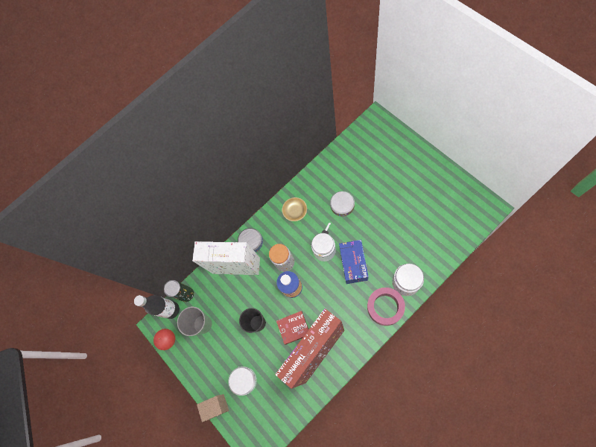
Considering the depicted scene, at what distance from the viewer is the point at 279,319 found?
1404 millimetres

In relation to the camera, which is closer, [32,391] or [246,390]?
[246,390]

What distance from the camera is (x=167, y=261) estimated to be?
6.150ft

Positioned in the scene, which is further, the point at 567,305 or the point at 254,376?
the point at 567,305

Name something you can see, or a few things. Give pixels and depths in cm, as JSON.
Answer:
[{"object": "cup", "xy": [252, 320], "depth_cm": 140.9}, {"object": "box", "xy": [212, 407], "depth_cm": 127.0}, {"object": "can", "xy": [251, 238], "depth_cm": 146.6}]

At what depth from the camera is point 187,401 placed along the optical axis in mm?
1942

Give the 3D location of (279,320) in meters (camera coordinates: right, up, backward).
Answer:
(-0.061, -0.314, -1.376)

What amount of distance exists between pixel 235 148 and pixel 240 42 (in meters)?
0.458

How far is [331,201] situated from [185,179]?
535mm

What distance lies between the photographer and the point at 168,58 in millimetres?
2575

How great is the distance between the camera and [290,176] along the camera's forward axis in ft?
7.201

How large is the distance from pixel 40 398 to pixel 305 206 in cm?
163.2

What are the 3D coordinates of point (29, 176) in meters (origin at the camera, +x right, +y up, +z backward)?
(-1.537, 0.271, -2.438)

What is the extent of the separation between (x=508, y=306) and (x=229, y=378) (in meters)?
1.286

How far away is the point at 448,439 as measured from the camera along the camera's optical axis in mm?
1763

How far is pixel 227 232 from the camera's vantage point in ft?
6.932

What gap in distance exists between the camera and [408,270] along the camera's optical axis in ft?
4.263

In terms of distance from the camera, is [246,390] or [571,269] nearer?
[246,390]
